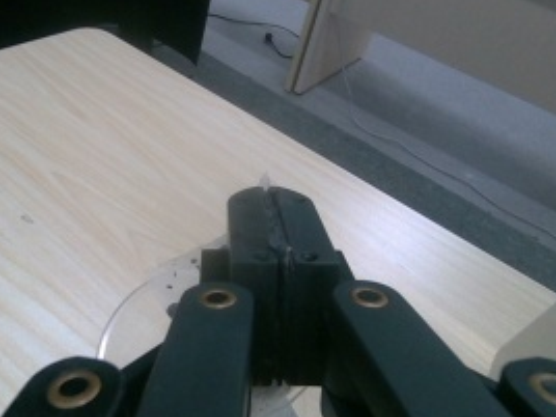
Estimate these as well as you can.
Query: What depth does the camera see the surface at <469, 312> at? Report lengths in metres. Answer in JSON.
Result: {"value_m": 0.30}
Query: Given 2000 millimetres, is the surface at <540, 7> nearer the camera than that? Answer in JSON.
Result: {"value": true}
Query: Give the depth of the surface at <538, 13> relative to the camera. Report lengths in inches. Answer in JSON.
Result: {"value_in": 47}
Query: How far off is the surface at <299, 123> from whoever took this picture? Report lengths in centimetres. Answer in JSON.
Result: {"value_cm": 158}
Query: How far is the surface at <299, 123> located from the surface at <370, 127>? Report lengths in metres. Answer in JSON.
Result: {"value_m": 0.27}
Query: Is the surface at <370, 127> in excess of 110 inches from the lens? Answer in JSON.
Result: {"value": false}
